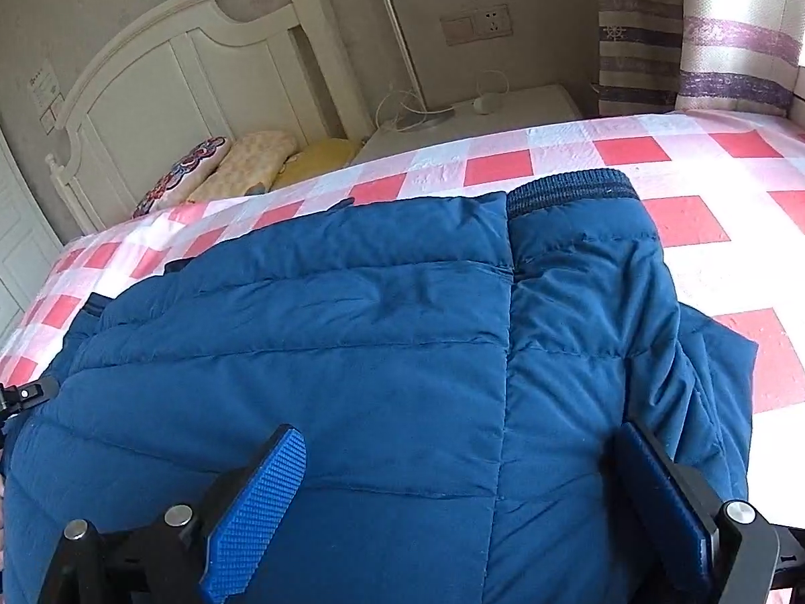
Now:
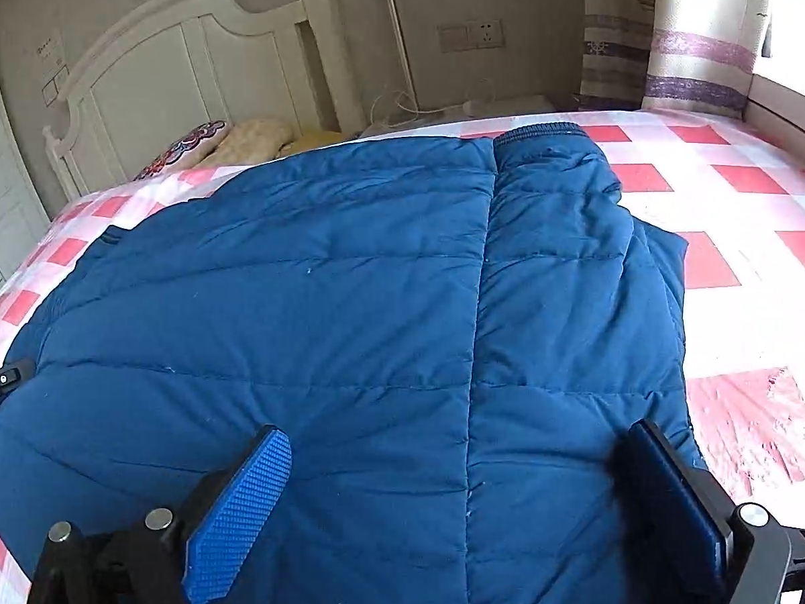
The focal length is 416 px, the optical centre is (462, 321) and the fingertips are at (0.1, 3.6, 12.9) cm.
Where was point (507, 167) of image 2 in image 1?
[526, 261]
